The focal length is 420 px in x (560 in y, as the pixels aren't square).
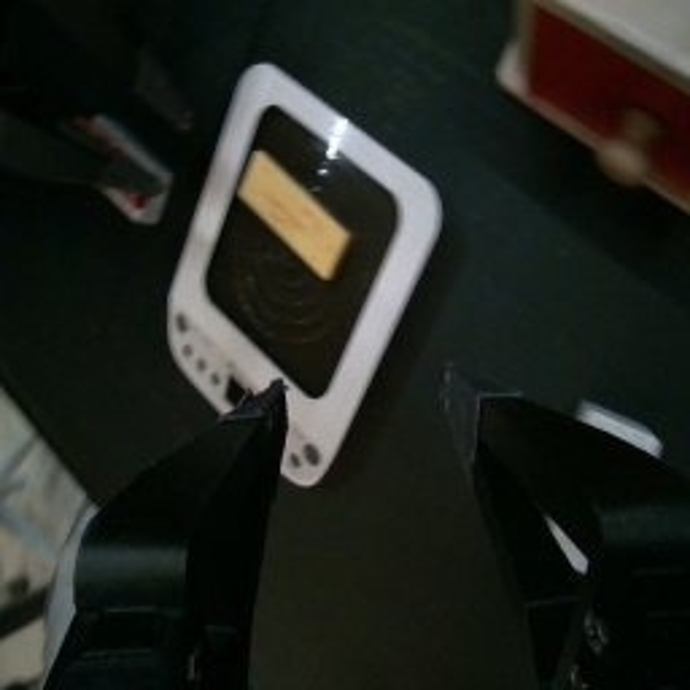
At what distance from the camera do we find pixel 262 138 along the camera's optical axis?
27.5cm

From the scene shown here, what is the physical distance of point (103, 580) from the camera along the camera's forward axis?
70mm

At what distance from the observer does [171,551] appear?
0.070 m

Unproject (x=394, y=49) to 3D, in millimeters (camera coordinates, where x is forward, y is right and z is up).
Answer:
(271, 32, 143)

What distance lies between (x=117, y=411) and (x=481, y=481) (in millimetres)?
367

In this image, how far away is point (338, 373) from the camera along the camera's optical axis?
10.62 inches

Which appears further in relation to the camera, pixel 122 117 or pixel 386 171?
pixel 122 117

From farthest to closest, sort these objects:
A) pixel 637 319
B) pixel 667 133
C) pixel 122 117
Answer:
pixel 122 117 → pixel 637 319 → pixel 667 133

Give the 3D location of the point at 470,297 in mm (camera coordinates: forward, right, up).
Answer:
(265, 79, 22)

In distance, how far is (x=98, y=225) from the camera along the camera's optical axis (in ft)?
1.262

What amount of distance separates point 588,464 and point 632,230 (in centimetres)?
19.7

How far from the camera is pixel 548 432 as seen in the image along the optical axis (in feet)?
0.312

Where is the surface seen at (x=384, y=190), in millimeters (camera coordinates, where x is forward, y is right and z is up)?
(249, 23, 69)

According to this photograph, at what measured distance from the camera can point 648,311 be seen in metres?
0.230

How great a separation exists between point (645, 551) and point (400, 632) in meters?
0.259

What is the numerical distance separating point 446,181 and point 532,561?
20.0 cm

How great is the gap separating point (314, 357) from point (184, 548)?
0.675ft

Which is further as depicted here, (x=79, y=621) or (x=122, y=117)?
(x=122, y=117)

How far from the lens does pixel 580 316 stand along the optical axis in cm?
24.3

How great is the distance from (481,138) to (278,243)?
135mm

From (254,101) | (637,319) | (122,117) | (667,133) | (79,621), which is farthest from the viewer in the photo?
(122,117)

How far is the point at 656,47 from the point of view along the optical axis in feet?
0.466

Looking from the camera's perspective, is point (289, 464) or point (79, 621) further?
point (289, 464)
